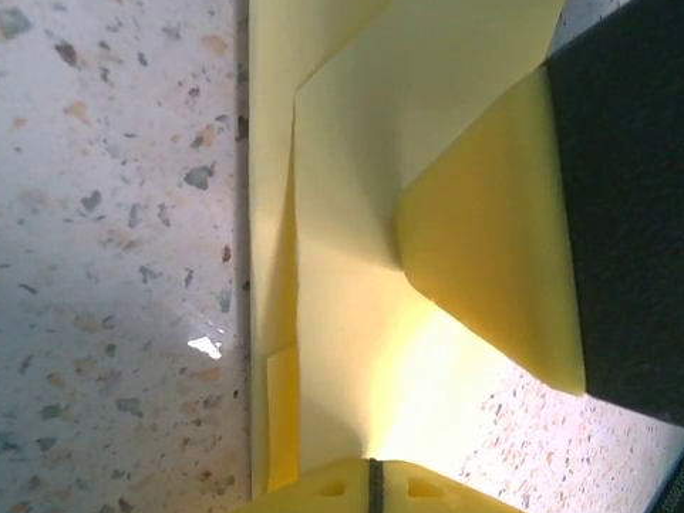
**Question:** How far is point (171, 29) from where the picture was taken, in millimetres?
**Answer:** 73 millimetres

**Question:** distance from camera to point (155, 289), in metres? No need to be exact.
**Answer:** 0.08 metres

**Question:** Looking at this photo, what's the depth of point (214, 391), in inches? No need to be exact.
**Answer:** 3 inches

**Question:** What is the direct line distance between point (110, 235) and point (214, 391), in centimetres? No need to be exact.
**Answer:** 3 centimetres

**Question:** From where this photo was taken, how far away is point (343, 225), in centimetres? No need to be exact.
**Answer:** 10 centimetres

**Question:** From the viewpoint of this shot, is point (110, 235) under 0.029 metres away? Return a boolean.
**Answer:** false

